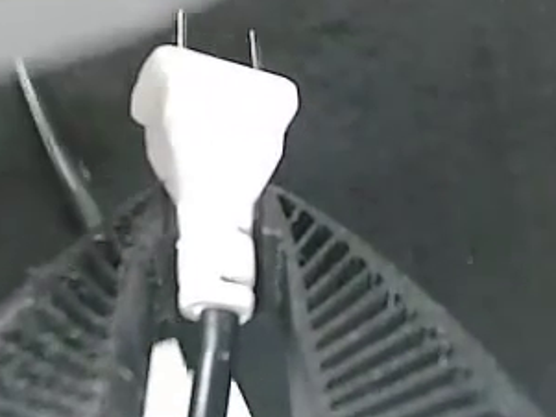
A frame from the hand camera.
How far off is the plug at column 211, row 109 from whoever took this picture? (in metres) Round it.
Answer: 0.12 metres
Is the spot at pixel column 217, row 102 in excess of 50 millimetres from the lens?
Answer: yes
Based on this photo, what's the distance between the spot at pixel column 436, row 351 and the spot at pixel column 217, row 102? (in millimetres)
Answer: 50 millimetres
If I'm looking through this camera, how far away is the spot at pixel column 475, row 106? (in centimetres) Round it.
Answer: 20 centimetres
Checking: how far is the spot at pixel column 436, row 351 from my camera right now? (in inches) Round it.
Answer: 4 inches
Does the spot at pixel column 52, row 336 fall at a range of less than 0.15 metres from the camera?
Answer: yes
